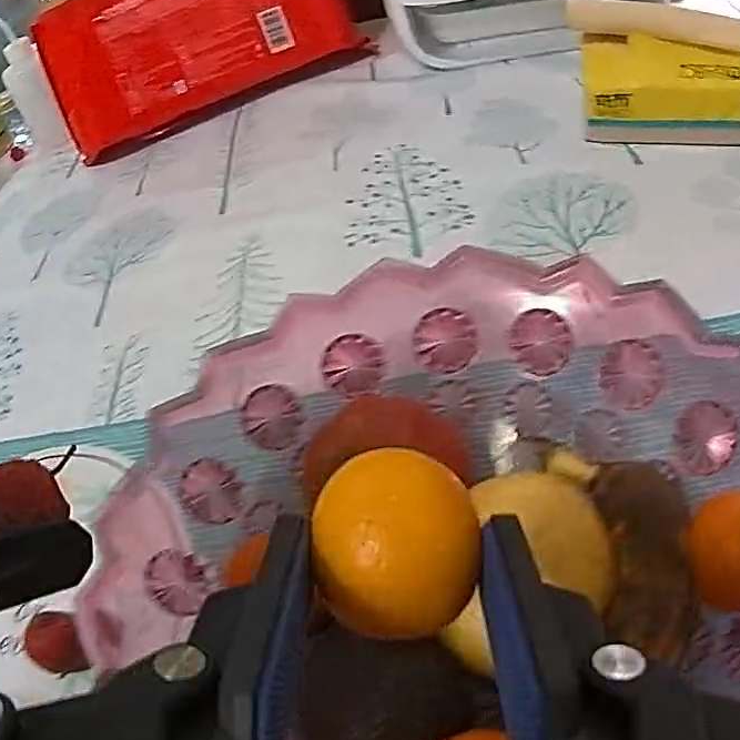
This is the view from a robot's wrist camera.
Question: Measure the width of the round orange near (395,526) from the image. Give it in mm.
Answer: 28 mm.

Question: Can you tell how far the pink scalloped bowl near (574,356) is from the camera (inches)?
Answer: 11.3 in.

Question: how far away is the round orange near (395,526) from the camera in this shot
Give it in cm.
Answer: 10.9 cm.

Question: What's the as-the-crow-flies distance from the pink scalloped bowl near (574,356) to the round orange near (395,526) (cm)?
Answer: 19.5 cm.

